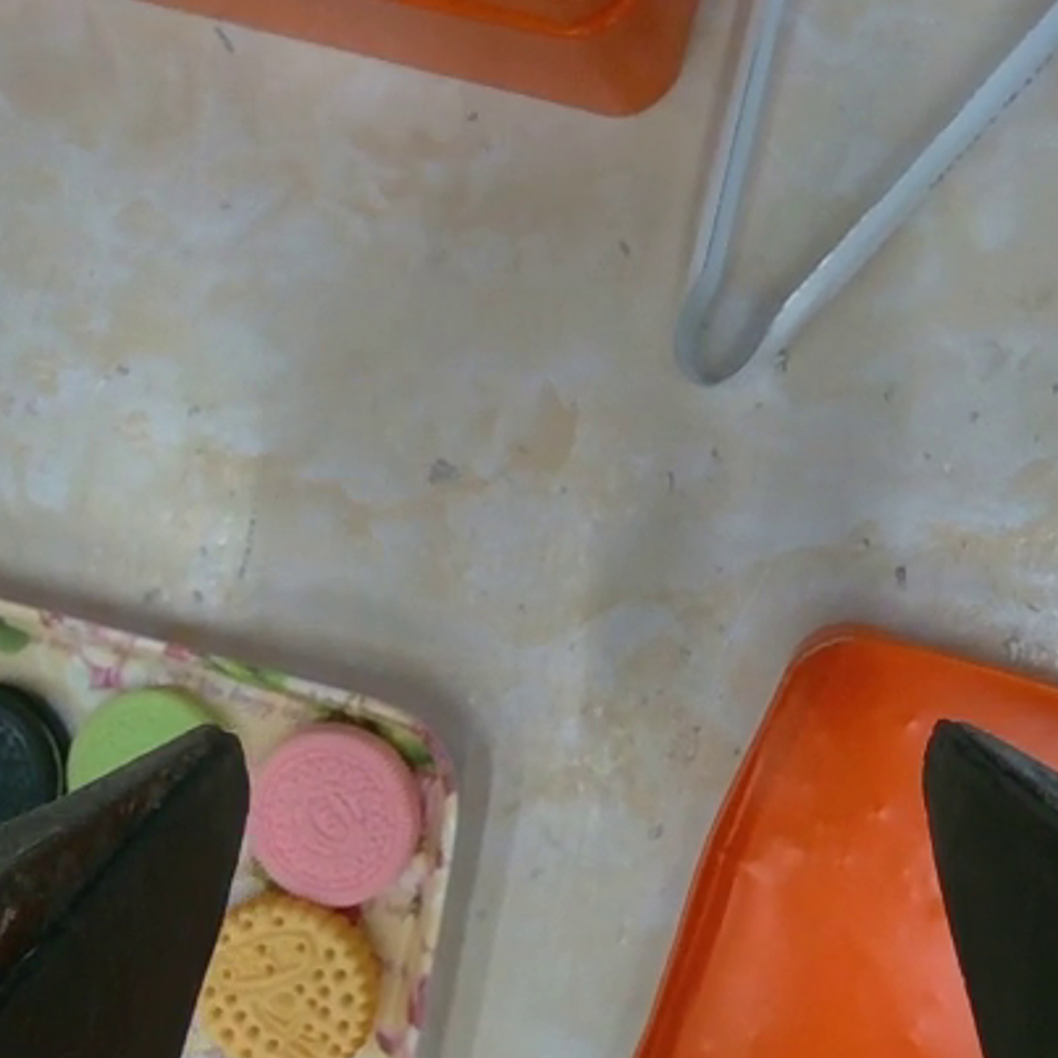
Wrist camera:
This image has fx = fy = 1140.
Which direction, right or left, would you tug the pink cookie located at [332, 786] to get it farther from the middle of the image? Answer: left
In image coordinates where y increases downward, which object has the bigger y value: the pink cookie located at [332, 786] or the orange cookie located at [292, 977]? Answer: the orange cookie
